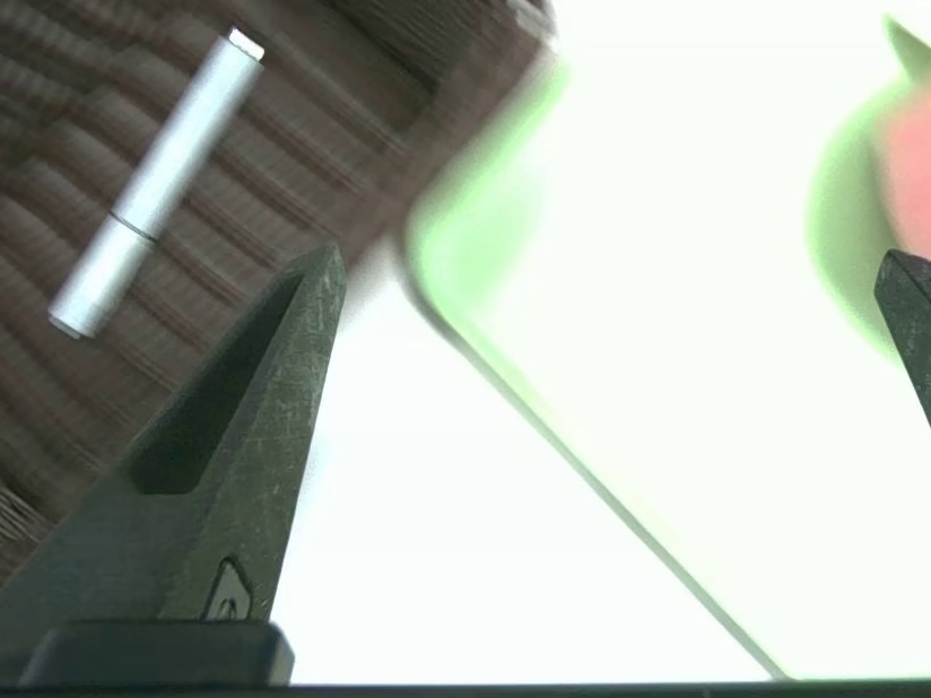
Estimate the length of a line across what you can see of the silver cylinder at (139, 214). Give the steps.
Actual span ≈ 14.3 cm
Opposite edges: (66, 333), (250, 39)
Apparent span = sqrt((250 - 66)^2 + (333 - 39)^2) = 347 px
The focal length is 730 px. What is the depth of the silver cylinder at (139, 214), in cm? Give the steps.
Distance from the camera = focal length * actual span / apparent span = 730 * 14.3 / 347 = 30.1 cm
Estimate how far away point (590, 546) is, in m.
0.278
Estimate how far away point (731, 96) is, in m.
0.298
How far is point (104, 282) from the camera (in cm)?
29.2
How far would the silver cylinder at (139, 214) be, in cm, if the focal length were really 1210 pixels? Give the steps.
Distance from the camera = focal length * actual span / apparent span = 1210 * 14.3 / 347 = 49.9 cm
